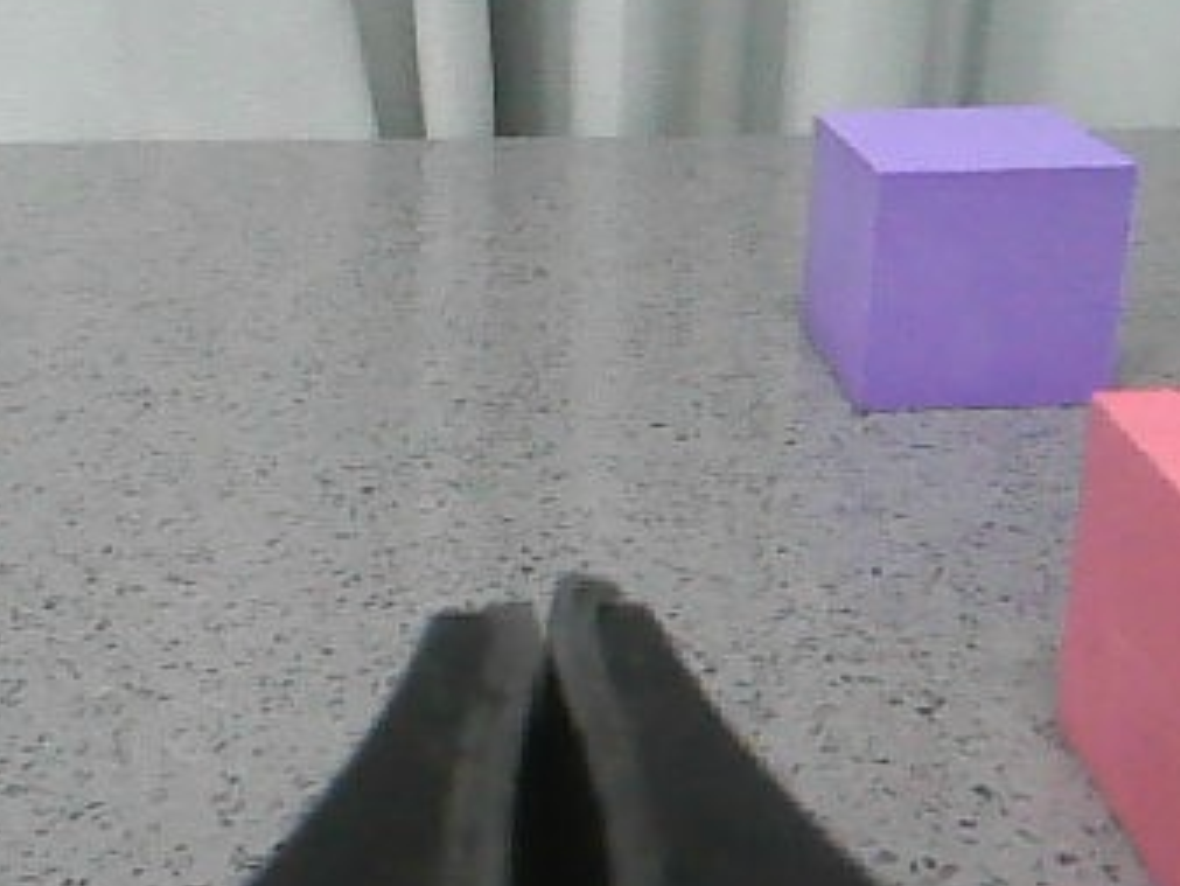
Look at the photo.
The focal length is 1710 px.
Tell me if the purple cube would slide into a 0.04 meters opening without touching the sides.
no
